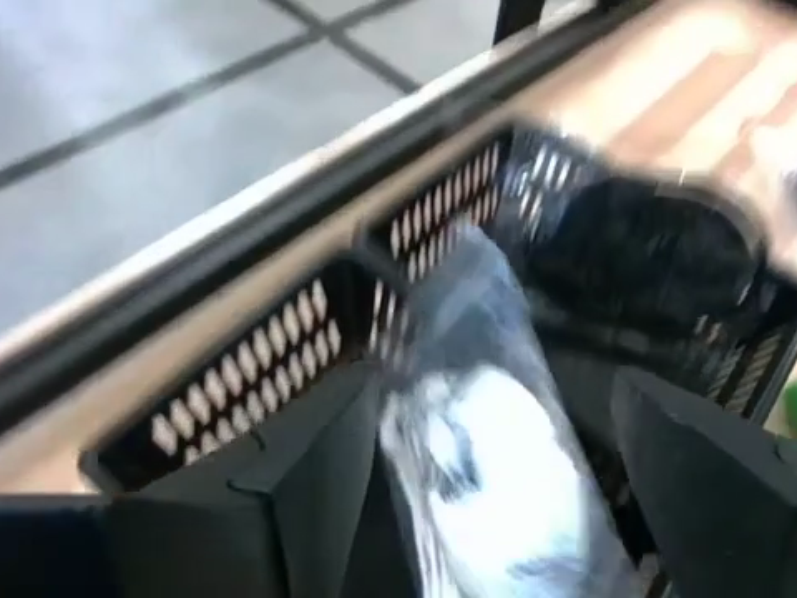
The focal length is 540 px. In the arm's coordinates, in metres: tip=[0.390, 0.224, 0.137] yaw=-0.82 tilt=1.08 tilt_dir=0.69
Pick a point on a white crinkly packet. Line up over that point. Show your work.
White crinkly packet: at (477, 434)
Where the gripper would land: (455, 527)
Gap right in the image ≈ 0.006 m
Gap up in the image ≈ 0.024 m
Image right, in the arm's axes = (cos(yaw), sin(yaw)) = (cos(-0.82), sin(-0.82)) = (0.682, -0.731)
Image up, in the arm's axes = (-sin(yaw), cos(yaw)) = (0.731, 0.682)
Move = gap right × image right + gap up × image up = 0.006 × (0.682, -0.731) + 0.024 × (0.731, 0.682) = (0.022, 0.012) m
New position = tip + move = (0.390, 0.224) + (0.022, 0.012) = (0.412, 0.236) m
Length of the move = √(0.022² + 0.012²) = 0.025 m
Lined up before the move (within 0.02 m)? 0.025 ≥ 0.02, so no
